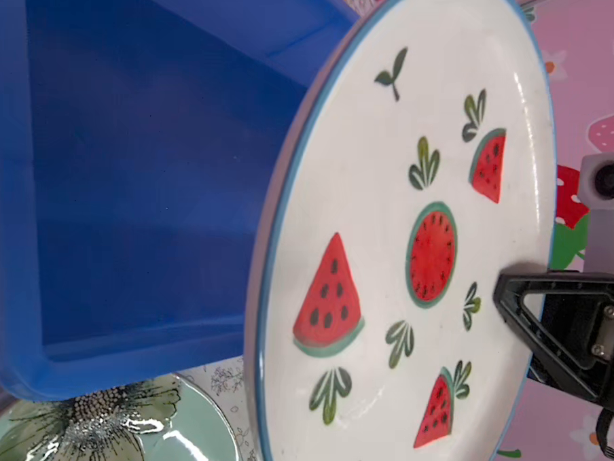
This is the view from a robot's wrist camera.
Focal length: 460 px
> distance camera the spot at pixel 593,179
approx. 28.7 centimetres
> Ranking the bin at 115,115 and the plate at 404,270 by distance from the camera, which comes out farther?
the bin
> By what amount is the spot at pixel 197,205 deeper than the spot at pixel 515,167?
approx. 11.1 centimetres
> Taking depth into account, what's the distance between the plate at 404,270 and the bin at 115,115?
approx. 21.5 centimetres
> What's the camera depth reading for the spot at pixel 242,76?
approx. 40.7 centimetres
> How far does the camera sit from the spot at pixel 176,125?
approx. 33.4 centimetres
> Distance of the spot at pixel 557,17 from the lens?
approx. 75.8 centimetres
